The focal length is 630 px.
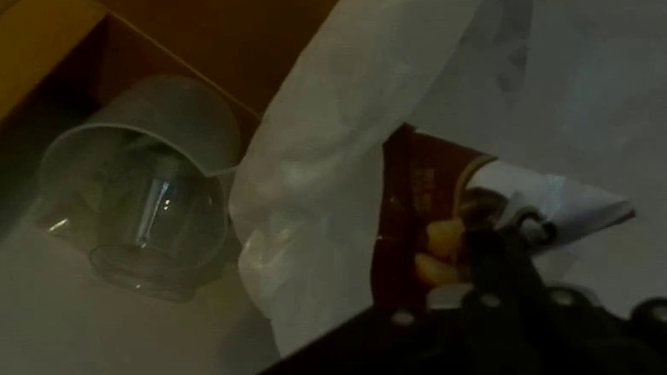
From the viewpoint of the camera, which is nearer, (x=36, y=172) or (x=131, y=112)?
(x=131, y=112)

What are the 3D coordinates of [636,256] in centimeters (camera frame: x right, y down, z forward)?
(15.0, 3.4, 29.9)

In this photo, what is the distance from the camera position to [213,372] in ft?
1.694

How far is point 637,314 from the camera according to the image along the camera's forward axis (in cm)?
11.8

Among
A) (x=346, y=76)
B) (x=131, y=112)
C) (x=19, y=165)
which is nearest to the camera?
(x=346, y=76)

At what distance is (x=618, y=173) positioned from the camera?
0.306 meters

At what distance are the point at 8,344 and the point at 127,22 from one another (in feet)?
0.844

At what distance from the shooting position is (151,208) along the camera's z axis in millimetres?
473

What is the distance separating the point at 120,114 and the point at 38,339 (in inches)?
6.48

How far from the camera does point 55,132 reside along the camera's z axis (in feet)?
1.779

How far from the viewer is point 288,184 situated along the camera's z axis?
196mm

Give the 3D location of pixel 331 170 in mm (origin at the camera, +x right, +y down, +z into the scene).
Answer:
(0, -5, 190)

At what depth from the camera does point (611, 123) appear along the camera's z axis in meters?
0.308

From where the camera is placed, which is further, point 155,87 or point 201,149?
point 155,87

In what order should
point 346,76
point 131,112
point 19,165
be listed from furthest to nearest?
point 19,165, point 131,112, point 346,76

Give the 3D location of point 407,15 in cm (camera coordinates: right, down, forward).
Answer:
(2.0, -4.6, 16.7)

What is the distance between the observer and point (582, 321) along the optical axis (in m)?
0.116

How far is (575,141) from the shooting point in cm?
31.6

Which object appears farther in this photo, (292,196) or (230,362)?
(230,362)

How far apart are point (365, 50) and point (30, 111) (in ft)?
1.466

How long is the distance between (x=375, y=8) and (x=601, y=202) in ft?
0.262

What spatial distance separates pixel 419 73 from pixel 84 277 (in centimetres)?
39.3

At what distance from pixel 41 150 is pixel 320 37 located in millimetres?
409
